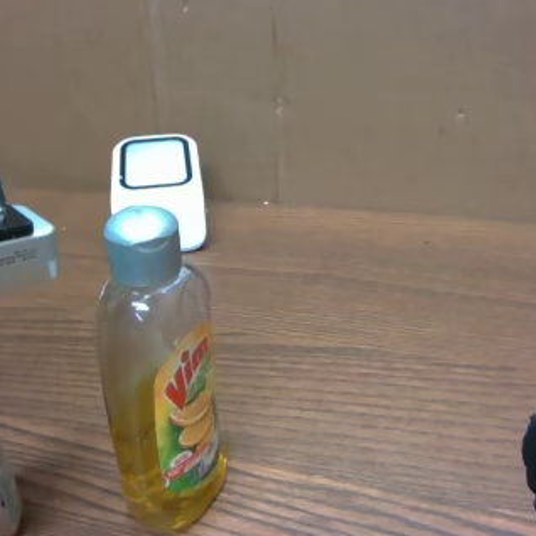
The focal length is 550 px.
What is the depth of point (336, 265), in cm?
51.9
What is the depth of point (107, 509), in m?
0.29
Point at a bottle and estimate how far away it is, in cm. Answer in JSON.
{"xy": [155, 343], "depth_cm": 23.4}
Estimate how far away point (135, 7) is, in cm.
60.4
